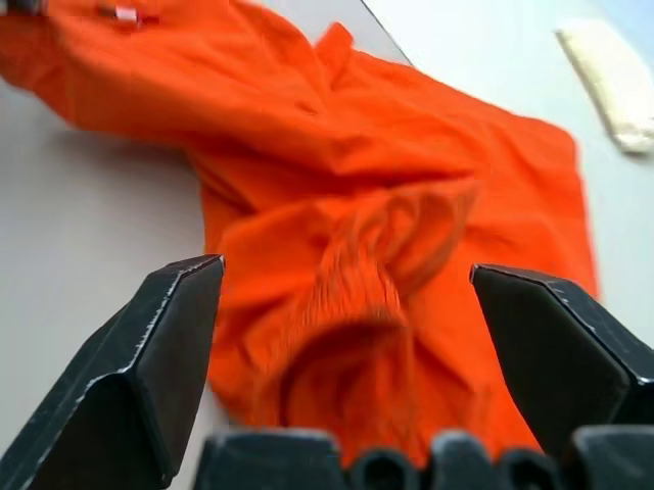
### Checking: how far is the surface at column 412, row 158 from my camera right now, in centimeters? Tell me briefly.
Roughly 23.4 cm from the viewpoint.

### Give me the depth of the gathered waistband at column 359, row 296. Measure in centimeters. Tell me briefly.
About 14.2 cm.

### Looking at this photo, what's the depth of the surface at column 326, row 103, in centimeters? Tell me briefly.
29.3 cm from the camera.

